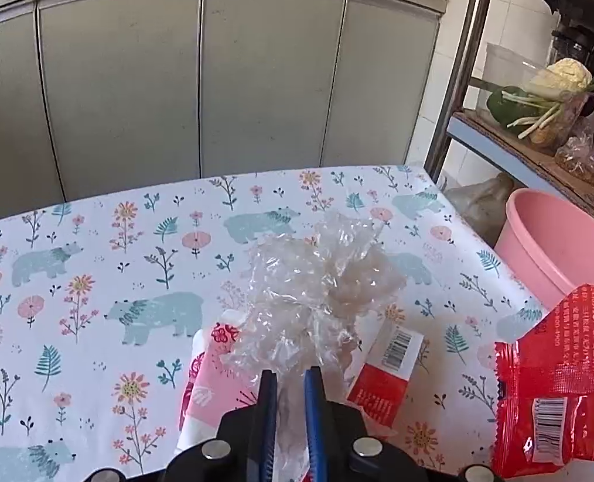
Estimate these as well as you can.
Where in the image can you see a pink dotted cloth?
not in this picture

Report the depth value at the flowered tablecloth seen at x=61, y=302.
~21.1 cm

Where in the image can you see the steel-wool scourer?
not in the image

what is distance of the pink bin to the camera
~39.6 cm

